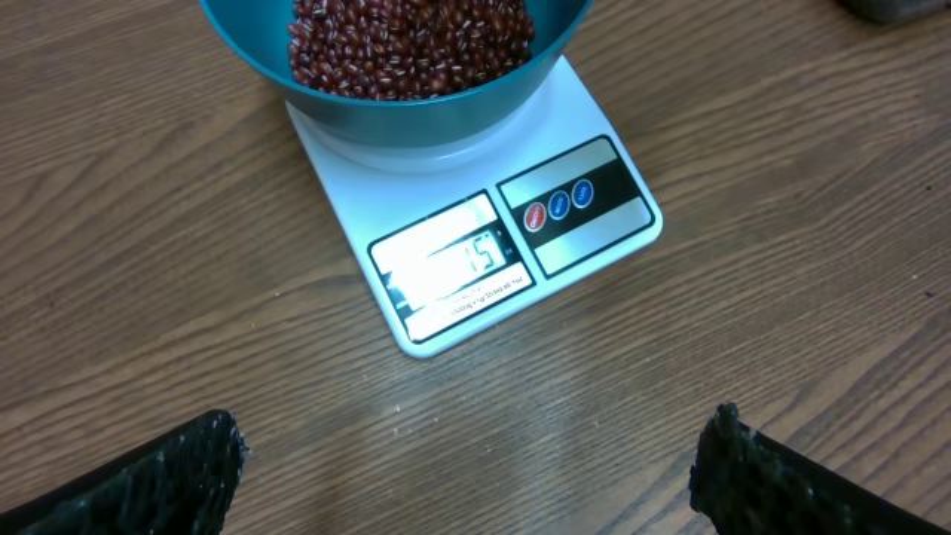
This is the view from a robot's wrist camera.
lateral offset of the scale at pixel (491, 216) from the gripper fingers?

0.008 m to the right.

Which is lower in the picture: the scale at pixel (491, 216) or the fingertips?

The fingertips.

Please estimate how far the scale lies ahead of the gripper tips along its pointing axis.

About 0.163 m.

